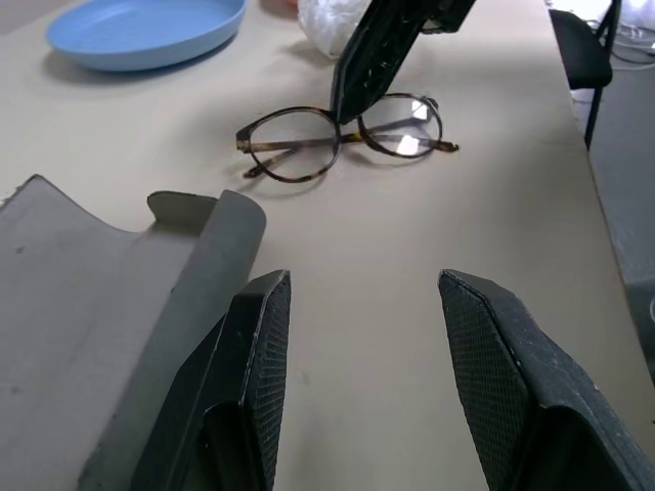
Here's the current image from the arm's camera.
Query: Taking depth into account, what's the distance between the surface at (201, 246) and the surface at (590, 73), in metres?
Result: 0.991 m
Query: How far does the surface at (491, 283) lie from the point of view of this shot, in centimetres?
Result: It's 8.5 cm away.
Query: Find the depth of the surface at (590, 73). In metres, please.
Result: That's 0.849 m.
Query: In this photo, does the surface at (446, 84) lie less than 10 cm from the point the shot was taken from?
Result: No.
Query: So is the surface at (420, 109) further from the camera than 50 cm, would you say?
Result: No.
